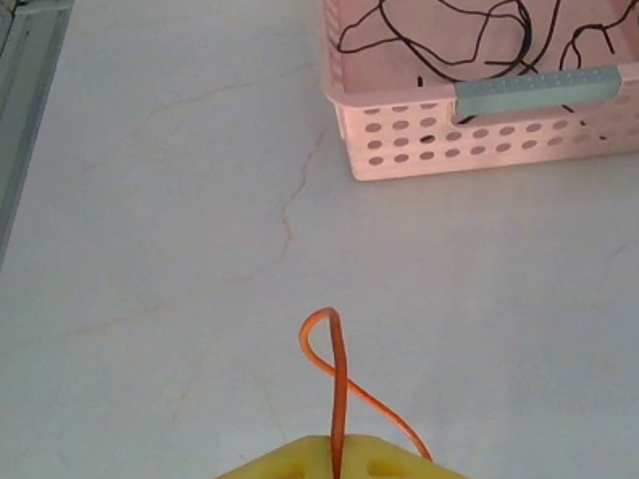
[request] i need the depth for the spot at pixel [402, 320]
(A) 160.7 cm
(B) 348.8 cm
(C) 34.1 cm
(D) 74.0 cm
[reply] C
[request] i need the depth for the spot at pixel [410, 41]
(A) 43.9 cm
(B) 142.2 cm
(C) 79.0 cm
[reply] A
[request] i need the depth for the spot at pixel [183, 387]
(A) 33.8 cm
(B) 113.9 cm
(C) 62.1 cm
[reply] A
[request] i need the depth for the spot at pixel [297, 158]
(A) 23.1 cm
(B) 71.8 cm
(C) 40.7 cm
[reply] C
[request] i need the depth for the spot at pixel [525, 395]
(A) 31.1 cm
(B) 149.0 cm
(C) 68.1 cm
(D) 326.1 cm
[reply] A
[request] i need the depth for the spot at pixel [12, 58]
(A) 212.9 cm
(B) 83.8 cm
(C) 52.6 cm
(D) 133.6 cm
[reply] C
